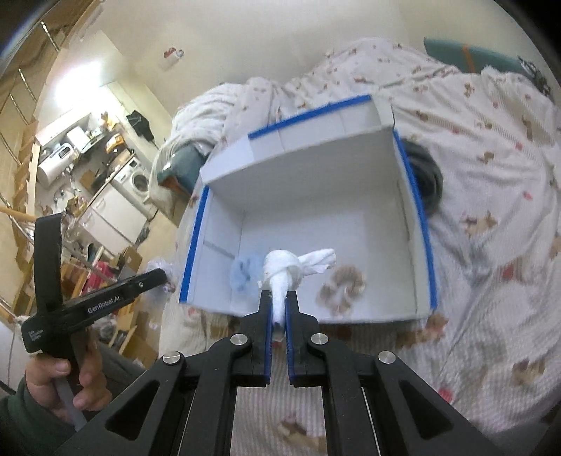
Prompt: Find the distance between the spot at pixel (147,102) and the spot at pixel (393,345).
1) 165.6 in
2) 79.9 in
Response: 1

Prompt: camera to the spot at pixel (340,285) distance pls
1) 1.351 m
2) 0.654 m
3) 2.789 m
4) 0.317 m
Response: 4

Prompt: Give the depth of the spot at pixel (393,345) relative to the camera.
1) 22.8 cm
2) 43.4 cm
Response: 1

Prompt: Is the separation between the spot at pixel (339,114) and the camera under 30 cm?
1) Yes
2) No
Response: 2

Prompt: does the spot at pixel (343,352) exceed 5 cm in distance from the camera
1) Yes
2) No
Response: 1

